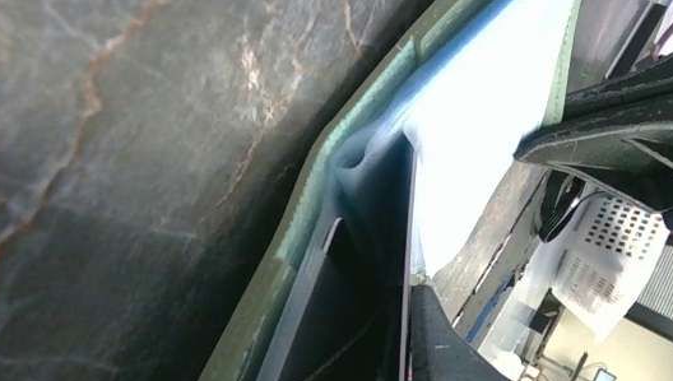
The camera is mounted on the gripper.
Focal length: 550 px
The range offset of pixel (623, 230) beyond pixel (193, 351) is 59.1 centimeters.
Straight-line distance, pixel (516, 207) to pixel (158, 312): 23.0 centimeters.
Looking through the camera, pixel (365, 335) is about 10.2 centimeters away.
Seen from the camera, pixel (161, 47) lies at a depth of 6.1 centimeters.
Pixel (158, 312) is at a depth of 7.9 centimeters.
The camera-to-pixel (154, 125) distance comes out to 6.4 centimeters.
